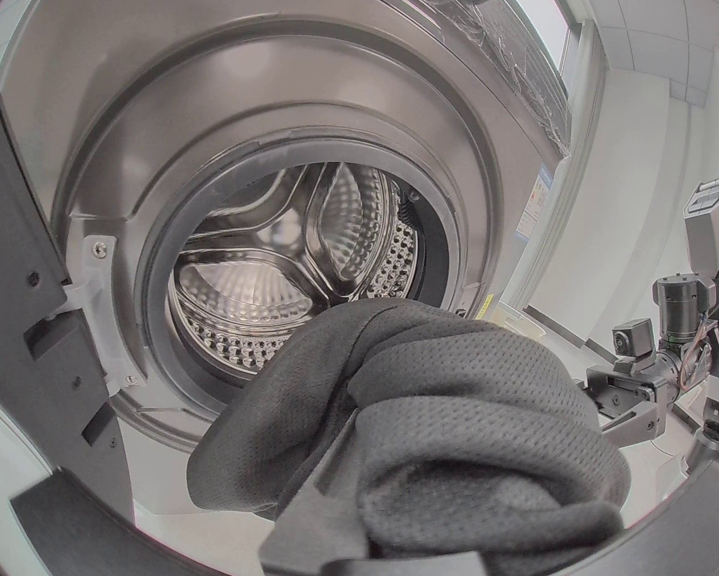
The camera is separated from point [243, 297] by 45.5 cm.
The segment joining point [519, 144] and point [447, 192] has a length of 11.9 cm.
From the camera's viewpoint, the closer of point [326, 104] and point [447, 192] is point [326, 104].
